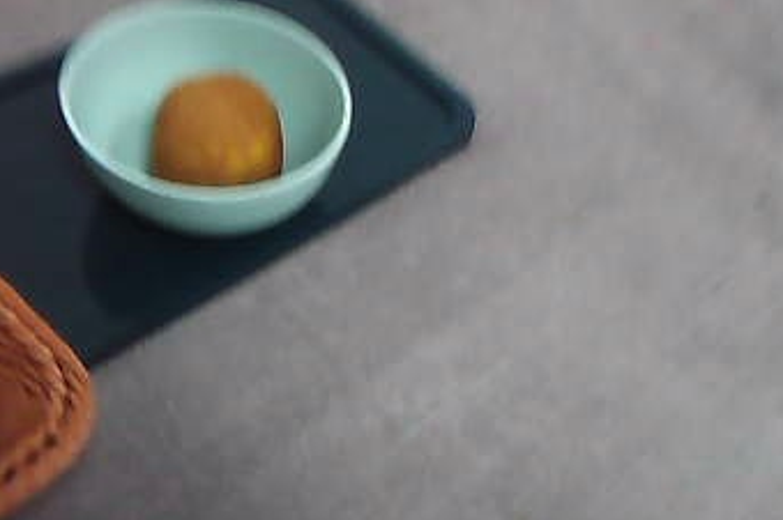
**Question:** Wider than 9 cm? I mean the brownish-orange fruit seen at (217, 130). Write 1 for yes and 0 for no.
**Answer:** 0

